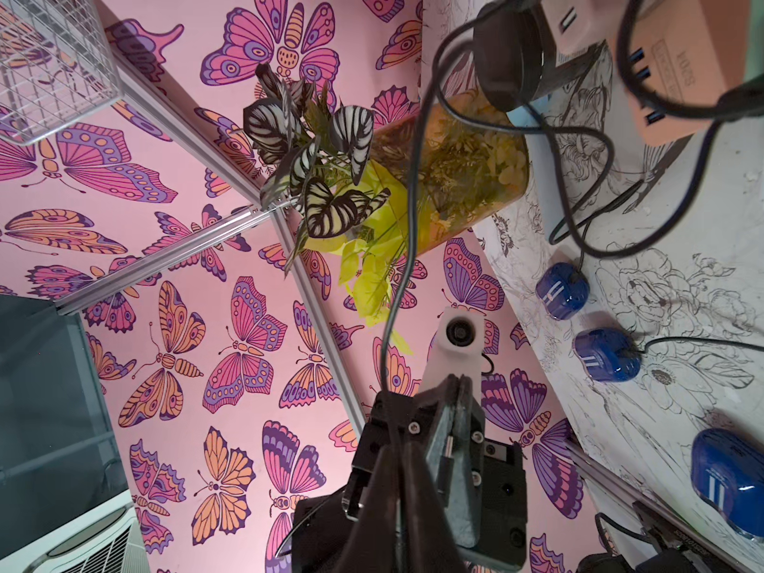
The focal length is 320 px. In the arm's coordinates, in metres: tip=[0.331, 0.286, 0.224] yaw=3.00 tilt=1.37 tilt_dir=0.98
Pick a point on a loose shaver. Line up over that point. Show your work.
Loose shaver: pixel (737, 481)
Where the gripper would land: right of the image
Error right in the image ≈ 0.175 m (measured in the arm's xy plane; from this camera angle, the point appears left of the landing spot)
Error up in the image ≈ -0.142 m
Image right, in the arm's axes = (cos(yaw), sin(yaw)) = (cos(3.00), sin(3.00)) = (-0.990, 0.141)
Image up, in the arm's axes = (-sin(yaw), cos(yaw)) = (-0.141, -0.990)
Move = error right × image right + error up × image up = 0.175 × (-0.990, 0.141) + (-0.142) × (-0.141, -0.990) = (-0.153, 0.165) m
Goal = tip + move = (0.331, 0.286) + (-0.153, 0.165) = (0.178, 0.451) m
Length of the move = √((-0.153)² + 0.165²) = 0.225 m
Already lined up (within 0.02 m)? 0.225 ≥ 0.02, so no
